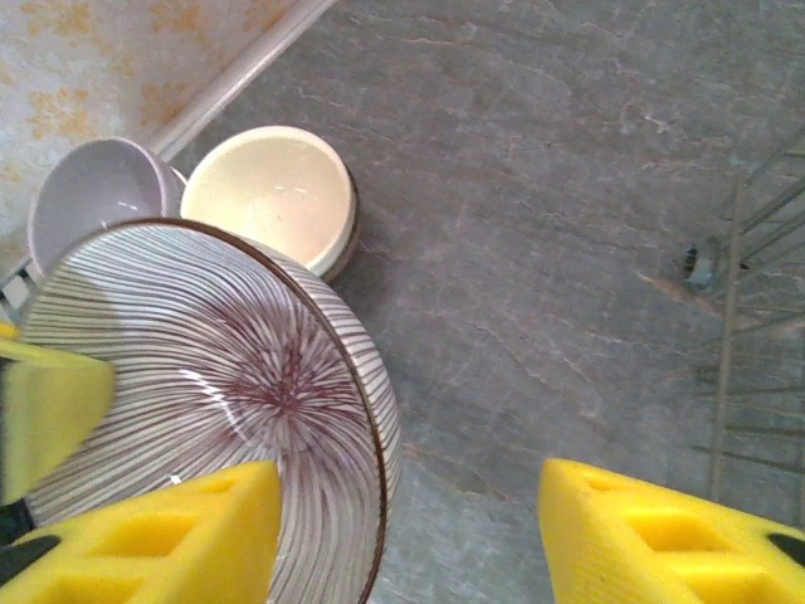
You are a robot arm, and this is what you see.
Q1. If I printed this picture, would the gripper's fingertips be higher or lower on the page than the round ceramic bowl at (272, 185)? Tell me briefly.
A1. The gripper's fingertips are lower in the picture.

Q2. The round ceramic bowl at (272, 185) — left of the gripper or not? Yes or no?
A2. yes

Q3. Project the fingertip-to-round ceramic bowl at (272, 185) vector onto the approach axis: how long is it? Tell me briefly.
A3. 300 mm ahead.

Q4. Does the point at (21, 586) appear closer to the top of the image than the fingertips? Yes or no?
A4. No.

